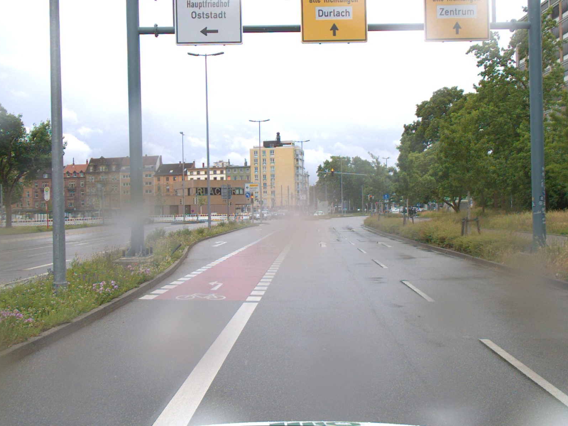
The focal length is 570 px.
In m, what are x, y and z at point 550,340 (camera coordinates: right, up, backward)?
(3.18, -1.46, -6.86)

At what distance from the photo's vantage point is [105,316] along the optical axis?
27.4 ft

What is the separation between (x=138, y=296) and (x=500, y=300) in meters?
6.35

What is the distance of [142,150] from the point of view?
14981 mm

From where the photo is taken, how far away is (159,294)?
35.4 ft

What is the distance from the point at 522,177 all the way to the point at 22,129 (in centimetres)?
4252

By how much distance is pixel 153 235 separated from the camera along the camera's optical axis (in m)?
26.1

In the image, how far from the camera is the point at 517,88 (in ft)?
147

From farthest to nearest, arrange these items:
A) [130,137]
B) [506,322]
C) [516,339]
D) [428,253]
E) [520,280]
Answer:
1. [428,253]
2. [130,137]
3. [520,280]
4. [506,322]
5. [516,339]

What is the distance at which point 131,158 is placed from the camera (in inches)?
587

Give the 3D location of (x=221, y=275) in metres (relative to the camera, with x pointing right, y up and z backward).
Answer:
(-1.52, -1.46, -13.99)

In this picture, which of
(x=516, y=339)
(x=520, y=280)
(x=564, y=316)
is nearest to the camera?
(x=516, y=339)

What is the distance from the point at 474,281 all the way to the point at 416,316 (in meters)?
4.75

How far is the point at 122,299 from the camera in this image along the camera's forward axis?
9.42m

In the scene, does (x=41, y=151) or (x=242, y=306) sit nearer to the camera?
(x=242, y=306)

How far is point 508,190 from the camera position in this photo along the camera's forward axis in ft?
145

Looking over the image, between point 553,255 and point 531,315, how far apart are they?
17.4 feet

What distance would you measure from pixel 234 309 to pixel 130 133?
7.45 m

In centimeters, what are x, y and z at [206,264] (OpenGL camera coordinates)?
(-231, -146, -1712)

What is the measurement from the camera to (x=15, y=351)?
594 centimetres

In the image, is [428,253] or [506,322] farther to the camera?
[428,253]

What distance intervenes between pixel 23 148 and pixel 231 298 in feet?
157

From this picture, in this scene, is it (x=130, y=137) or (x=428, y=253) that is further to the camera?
(x=428, y=253)
